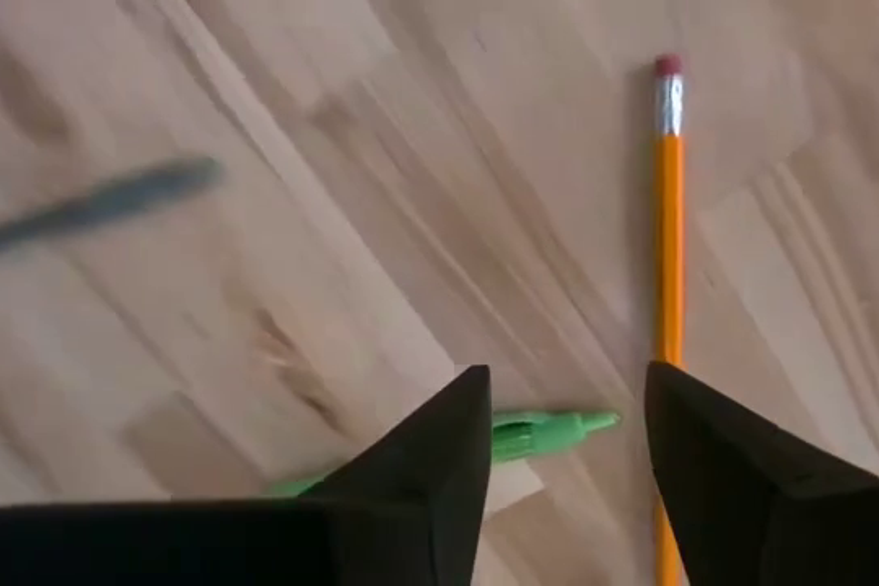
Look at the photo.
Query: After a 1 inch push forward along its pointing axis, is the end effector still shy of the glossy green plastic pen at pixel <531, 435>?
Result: yes
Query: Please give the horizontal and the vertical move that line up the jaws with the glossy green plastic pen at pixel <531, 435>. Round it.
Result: left: 0 inches, down: 2 inches
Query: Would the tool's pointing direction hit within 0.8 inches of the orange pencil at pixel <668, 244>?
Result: no
